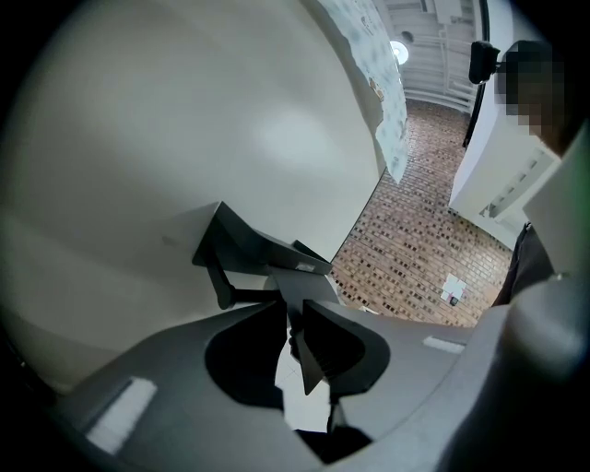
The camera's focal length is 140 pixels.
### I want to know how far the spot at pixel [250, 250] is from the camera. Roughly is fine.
approx. 5 inches

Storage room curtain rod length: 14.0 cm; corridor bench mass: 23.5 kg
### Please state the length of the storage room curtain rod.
The length of the storage room curtain rod is 14.0 cm.

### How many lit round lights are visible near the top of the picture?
One light

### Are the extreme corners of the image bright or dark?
The extreme corners of the image are dark.

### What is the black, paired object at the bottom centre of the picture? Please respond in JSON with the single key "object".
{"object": "gripper jaws"}

